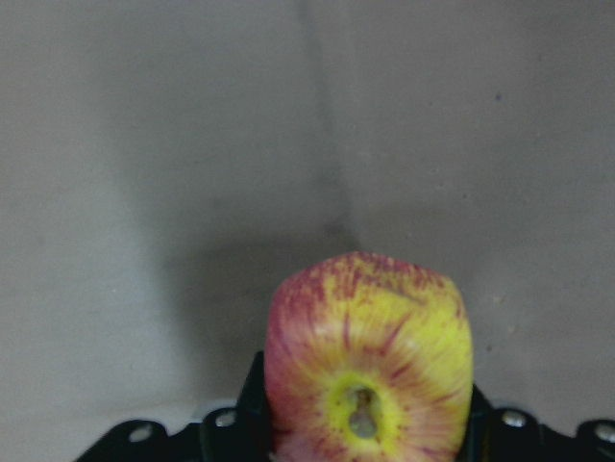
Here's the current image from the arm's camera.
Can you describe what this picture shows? A red and yellow apple is between the black jaws of a gripper, seen from above against a plain greyish surface with shadows on it.
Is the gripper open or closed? Partly open, with the apple between its jaws
What distance is the apple at (371,365) from the camera at? I'd estimate 4.7 in.
Next: pixel (492,285) or pixel (512,422), which is closer to the camera? Going with pixel (512,422).
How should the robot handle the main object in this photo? Grip the apple gently around its sides so that it doesn't bruise or slip.
